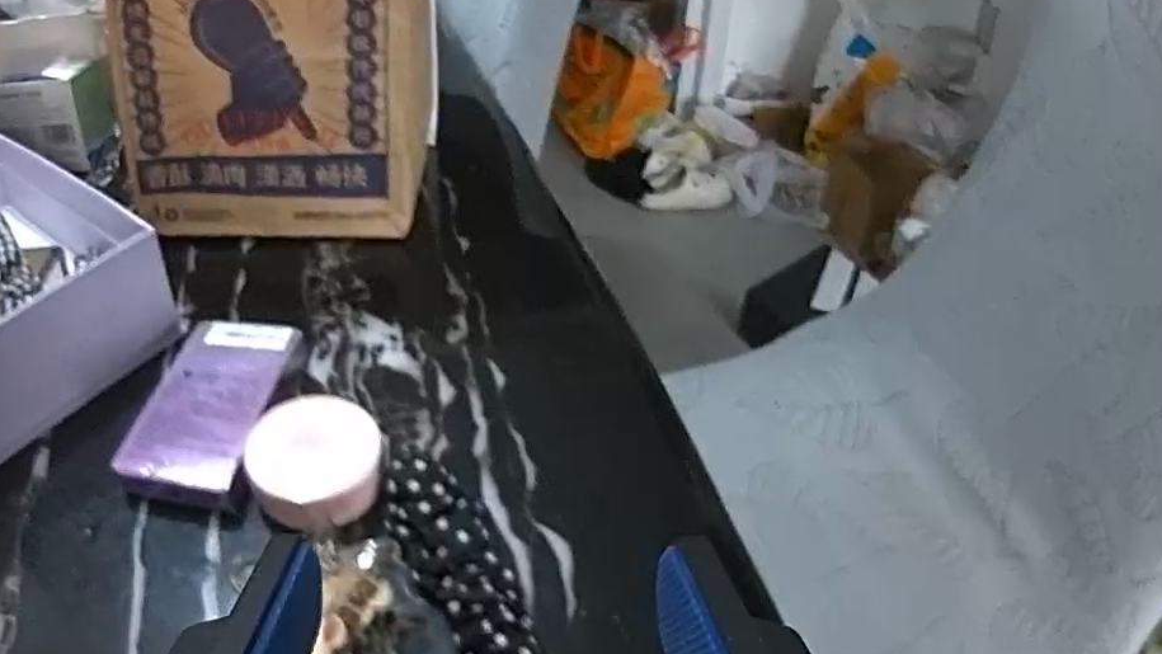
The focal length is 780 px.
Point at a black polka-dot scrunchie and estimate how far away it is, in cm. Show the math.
Pixel: (452, 553)
Edge pixels: (430, 602), (508, 562)
Size in the image = √((508 - 430)² + (602 - 562)²) = 88 px
Real size ≈ 2.7 cm
Depth = focal length × real size / size in the image = 780 × 2.7 / 88 = 23.9 cm
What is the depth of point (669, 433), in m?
0.311
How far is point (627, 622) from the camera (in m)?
0.243
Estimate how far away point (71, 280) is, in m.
0.289
